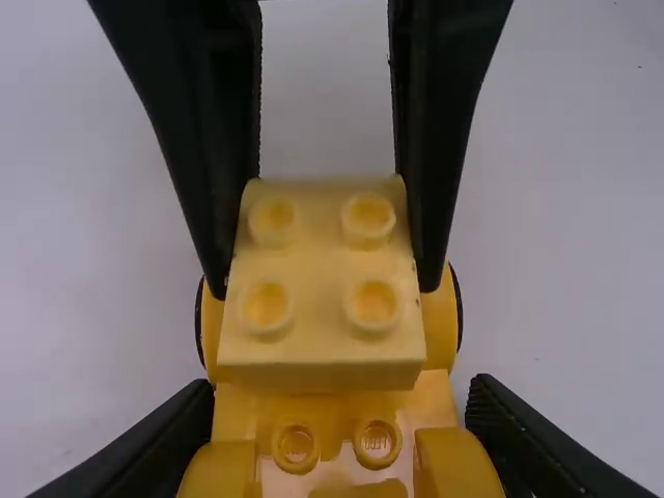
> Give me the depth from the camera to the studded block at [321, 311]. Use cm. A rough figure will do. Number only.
7
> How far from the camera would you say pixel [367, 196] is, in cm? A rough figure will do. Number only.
8
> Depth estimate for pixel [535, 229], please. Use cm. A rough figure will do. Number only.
14
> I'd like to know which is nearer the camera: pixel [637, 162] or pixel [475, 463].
pixel [475, 463]
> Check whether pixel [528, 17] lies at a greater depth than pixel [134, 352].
Yes.
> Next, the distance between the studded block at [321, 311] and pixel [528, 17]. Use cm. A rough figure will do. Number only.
23
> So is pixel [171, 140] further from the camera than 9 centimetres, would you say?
No.
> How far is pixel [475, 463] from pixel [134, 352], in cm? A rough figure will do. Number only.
9
